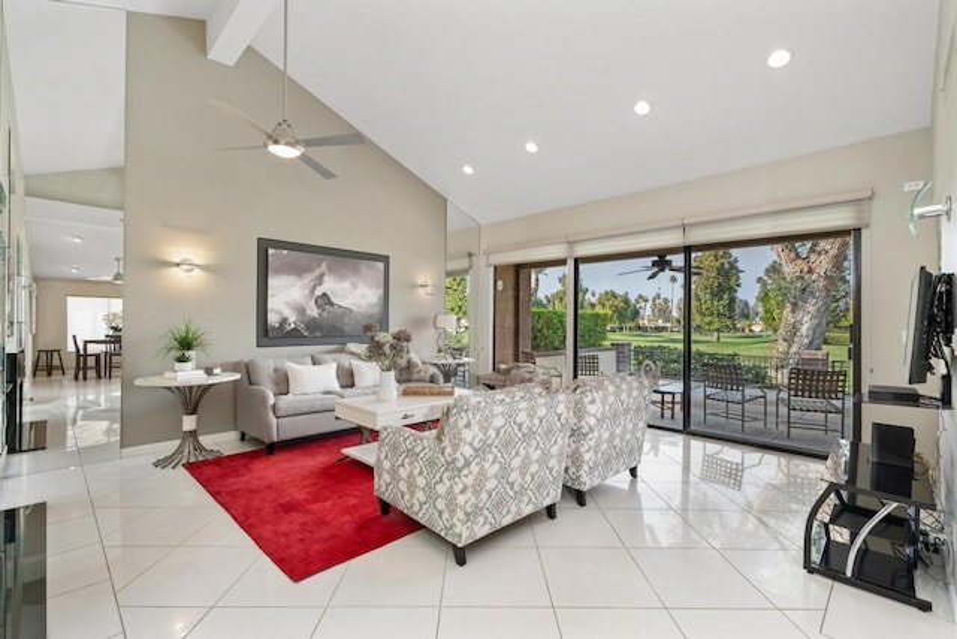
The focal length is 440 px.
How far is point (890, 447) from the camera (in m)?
2.605
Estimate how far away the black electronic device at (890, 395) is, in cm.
271.6
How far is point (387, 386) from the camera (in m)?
3.854
